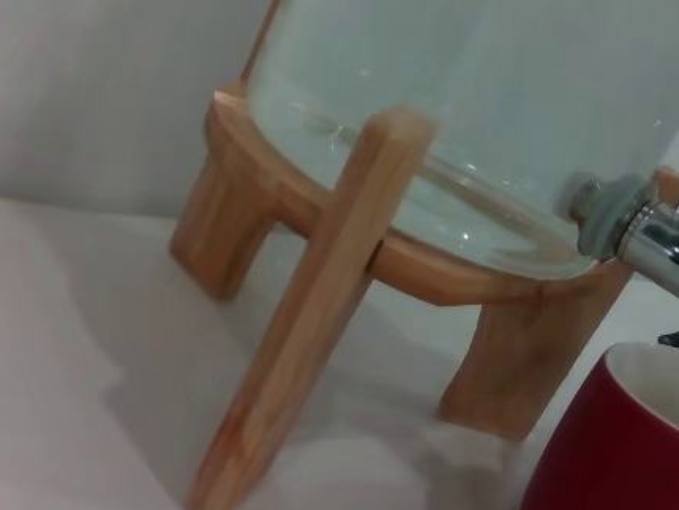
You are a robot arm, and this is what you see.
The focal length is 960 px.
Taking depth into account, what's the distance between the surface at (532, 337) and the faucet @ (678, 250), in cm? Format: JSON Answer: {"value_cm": 9.6}
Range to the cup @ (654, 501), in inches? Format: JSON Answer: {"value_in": 10.4}
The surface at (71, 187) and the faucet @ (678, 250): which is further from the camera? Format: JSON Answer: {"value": "surface at (71, 187)"}
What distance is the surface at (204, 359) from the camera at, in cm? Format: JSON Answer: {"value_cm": 36.6}
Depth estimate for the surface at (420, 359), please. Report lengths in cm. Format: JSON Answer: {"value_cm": 44.4}
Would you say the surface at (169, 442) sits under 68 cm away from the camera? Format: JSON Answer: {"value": true}
